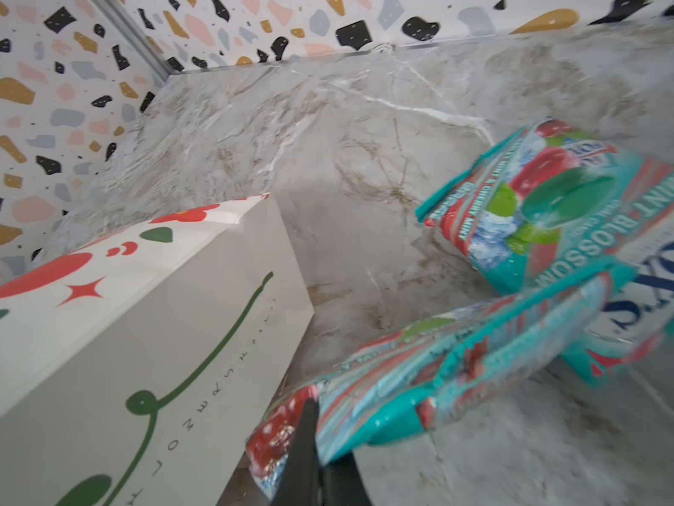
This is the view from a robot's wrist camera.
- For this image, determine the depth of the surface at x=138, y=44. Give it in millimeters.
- 620 mm
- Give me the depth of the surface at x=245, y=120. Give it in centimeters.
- 44.0 cm
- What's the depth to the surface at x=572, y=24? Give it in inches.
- 12.3 in
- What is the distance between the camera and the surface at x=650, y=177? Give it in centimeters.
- 17.3 cm
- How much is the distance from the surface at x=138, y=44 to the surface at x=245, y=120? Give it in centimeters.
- 43.9 cm
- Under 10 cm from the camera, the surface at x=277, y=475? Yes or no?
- yes
